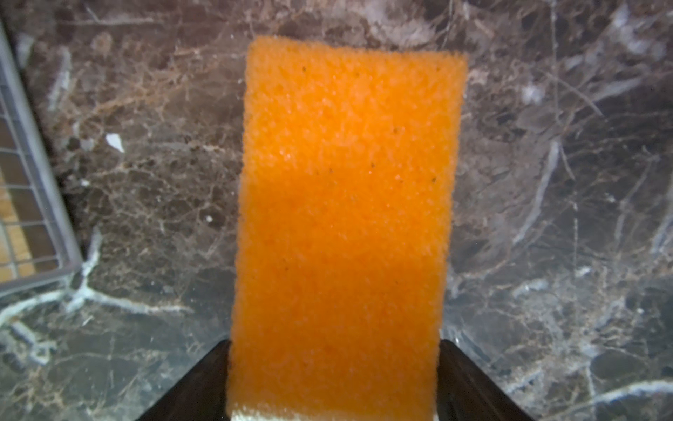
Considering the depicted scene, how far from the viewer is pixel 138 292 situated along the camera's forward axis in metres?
0.098

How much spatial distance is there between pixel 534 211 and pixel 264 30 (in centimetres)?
12.8

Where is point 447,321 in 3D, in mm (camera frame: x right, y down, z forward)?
(47, 40, 98)

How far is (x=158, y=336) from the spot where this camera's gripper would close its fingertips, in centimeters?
7.2

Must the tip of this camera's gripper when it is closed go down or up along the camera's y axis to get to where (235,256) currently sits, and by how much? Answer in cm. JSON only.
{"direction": "up", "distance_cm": 3.5}

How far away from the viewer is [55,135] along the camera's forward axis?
95 mm

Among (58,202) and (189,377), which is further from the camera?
(58,202)

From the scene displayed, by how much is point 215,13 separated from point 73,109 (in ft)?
0.223

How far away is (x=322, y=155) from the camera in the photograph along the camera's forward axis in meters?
0.082

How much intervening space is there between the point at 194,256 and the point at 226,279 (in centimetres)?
1.5

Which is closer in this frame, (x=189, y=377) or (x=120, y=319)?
(x=189, y=377)

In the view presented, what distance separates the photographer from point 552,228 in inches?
3.79

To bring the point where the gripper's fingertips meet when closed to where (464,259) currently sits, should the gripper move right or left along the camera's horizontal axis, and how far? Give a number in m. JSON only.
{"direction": "right", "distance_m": 0.055}

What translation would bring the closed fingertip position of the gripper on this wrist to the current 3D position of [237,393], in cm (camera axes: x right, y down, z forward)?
(-3.2, 0.7, -1.2)

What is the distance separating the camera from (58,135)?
96mm

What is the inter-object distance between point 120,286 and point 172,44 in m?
0.095

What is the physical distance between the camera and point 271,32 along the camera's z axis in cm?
9.4

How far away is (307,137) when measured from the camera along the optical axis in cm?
8.2

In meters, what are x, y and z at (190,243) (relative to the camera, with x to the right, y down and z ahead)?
(-0.059, 0.010, 0.097)

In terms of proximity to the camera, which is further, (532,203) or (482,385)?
(532,203)

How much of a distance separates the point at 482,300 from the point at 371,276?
5.2 cm

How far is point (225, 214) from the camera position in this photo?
97mm

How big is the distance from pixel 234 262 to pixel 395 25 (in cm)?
11.0

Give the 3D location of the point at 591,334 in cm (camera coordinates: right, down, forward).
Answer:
(10.7, 4.5, 9.8)

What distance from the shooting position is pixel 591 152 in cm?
9.5
